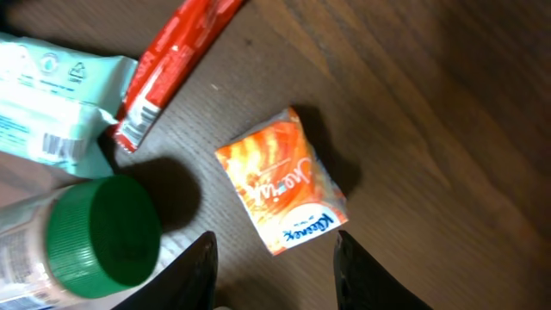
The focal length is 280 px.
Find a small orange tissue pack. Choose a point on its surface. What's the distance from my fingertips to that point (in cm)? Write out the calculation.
Where the fingertips would meet: pixel (272, 256), depth ≈ 9.5 cm
Small orange tissue pack: pixel (281, 189), depth ≈ 15.7 cm
Ahead = object depth - fingertip depth = 15.7 - 9.5 = 6.2 cm
Right of the fingertips ≈ 0.5 cm
Down from the fingertips ≈ -1.5 cm
Distance = √(ahead² + right² + down²) = √(6.2² + 0.5² + (-1.5)²) = 6.4 cm
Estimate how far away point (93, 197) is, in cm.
14.2
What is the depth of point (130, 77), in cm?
17.2
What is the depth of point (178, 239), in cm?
19.9
